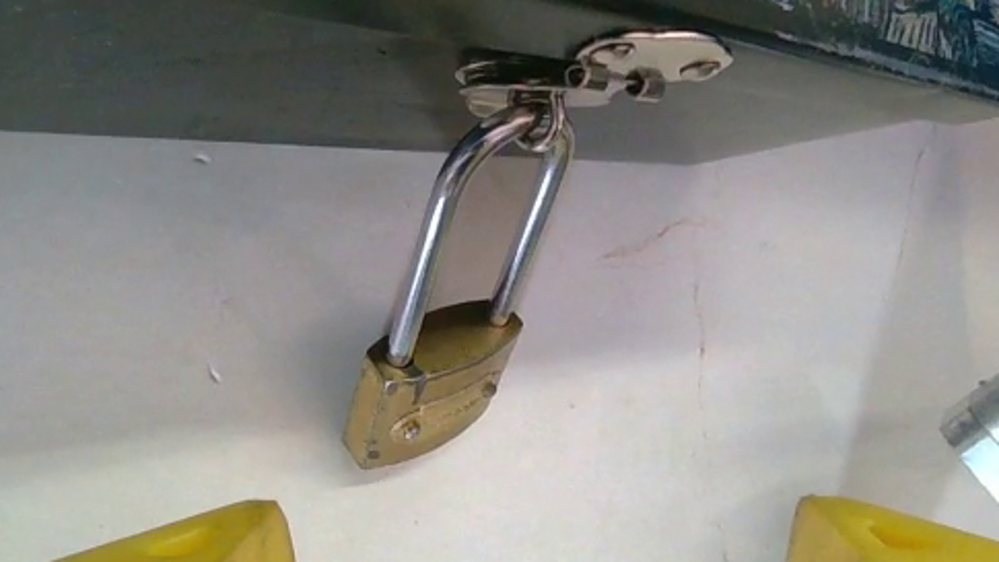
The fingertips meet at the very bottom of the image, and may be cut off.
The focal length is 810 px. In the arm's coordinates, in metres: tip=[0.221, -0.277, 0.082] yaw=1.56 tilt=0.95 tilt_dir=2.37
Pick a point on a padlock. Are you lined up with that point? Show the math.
Padlock: pixel (431, 375)
Where the gripper would land if lowered straight down: (283, 483)
Gap right in the picture ≈ 0.012 m
Gap up in the picture ≈ 0.018 m
Picture right, in the arm's axes = (cos(yaw), sin(yaw)) = (cos(1.56), sin(1.56)) = (0.011, 1.000)
Picture up, in the arm's axes = (-sin(yaw), cos(yaw)) = (-1.000, 0.011)
Move = gap right × picture right + gap up × picture up = 0.012 × (0.011, 1.000) + 0.018 × (-1.000, 0.011) = (-0.018, 0.012) m
New position = tip + move = (0.221, -0.277) + (-0.018, 0.012) = (0.203, -0.265) m
Length of the move = √((-0.018)² + 0.012²) = 0.022 m
Lined up (within 0.02 m)? 0.022 ≥ 0.02, so no
